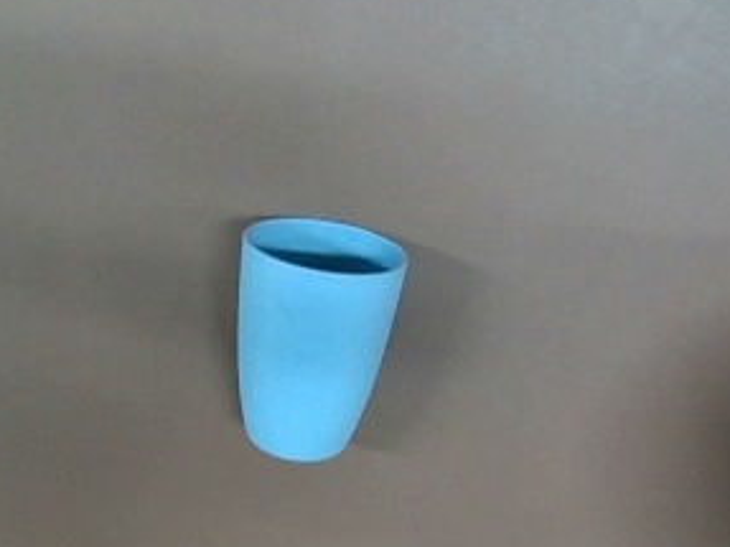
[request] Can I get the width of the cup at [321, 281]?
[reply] 7.1 centimetres
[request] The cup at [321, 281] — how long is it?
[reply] 12.2 centimetres
